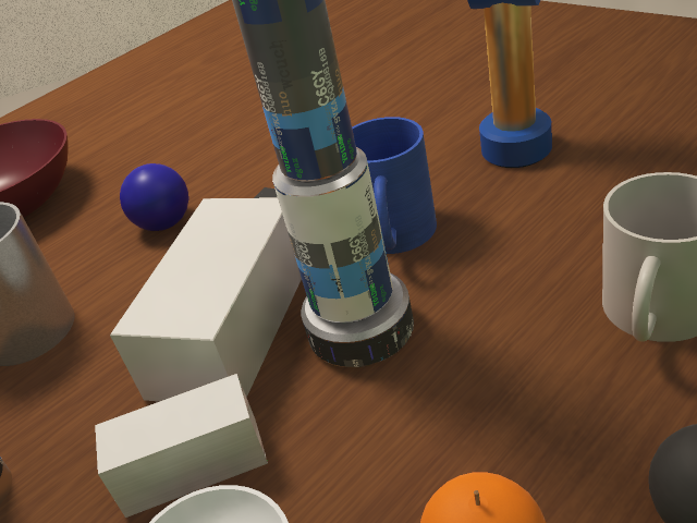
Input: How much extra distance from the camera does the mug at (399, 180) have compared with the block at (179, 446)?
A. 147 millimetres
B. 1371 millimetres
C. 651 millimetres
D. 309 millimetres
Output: A
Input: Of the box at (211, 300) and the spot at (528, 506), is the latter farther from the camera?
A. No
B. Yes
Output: A
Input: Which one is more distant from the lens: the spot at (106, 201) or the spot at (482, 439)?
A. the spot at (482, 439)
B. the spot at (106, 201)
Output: B
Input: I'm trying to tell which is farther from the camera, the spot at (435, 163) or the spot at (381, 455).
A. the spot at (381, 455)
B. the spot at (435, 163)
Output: B
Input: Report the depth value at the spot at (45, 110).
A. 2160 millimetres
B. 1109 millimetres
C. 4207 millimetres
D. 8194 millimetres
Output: B
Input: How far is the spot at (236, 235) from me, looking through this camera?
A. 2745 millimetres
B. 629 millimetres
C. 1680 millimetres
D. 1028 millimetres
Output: B
